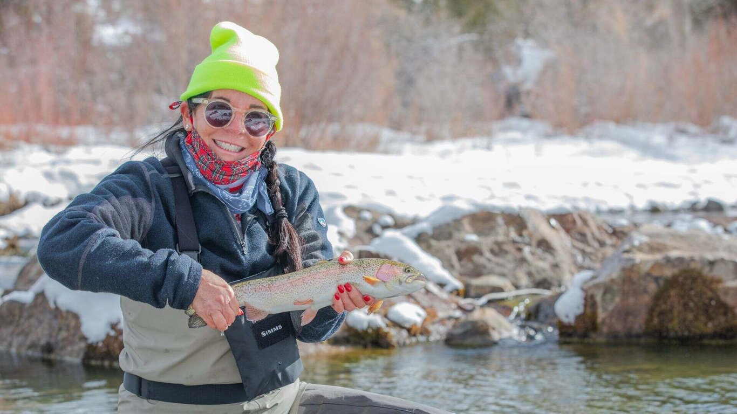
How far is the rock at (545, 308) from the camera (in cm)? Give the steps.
Edge pixels: (557, 293), (551, 325)
Actual size: about 29.2 cm
Apparent size = sqrt((557 - 551)^2 + (325 - 293)^2) = 33 px
Focal length: about 830 px
Depth = focal length * actual size / apparent size = 830 * 29.2 / 33 = 734.4 cm
